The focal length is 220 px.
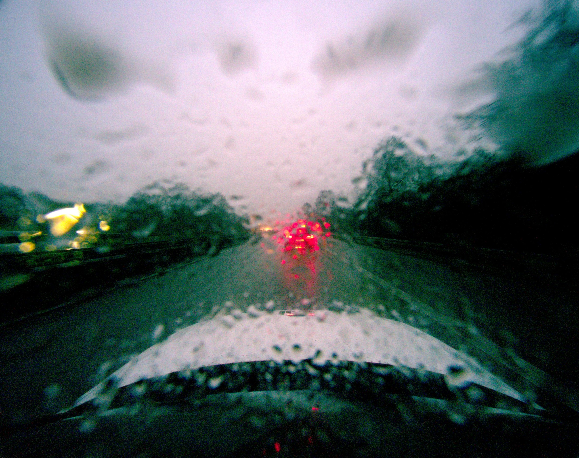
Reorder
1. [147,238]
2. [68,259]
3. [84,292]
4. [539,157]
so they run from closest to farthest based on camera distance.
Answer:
[84,292] < [68,259] < [147,238] < [539,157]

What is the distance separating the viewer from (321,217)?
48.0 m

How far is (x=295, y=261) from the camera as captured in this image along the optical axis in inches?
453

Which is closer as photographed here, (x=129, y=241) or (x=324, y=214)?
(x=129, y=241)

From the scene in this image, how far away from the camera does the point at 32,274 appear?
6.33 metres

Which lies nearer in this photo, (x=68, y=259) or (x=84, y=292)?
(x=84, y=292)

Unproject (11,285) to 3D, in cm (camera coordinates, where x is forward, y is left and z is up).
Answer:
(533, 695, -140)

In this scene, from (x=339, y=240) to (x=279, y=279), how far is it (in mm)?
41957

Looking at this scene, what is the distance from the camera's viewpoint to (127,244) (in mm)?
9221

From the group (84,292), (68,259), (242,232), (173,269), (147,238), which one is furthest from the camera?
(242,232)

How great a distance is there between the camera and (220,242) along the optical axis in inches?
824

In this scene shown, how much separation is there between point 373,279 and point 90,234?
9.37 metres

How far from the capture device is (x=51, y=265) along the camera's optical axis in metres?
5.91

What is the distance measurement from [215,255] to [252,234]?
34381 mm

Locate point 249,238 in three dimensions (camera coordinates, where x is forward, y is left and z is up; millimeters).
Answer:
(47367, 9540, -2311)

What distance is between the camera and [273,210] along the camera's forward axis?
4799cm

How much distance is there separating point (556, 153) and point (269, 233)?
41.0 metres

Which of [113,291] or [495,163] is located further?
[495,163]

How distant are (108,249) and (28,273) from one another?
6.39 ft

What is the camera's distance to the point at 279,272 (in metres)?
7.56

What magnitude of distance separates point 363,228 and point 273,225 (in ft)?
62.4

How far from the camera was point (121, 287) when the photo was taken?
6.01 metres

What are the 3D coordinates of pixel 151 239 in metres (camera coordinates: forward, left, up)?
(10.69, 6.99, -0.58)
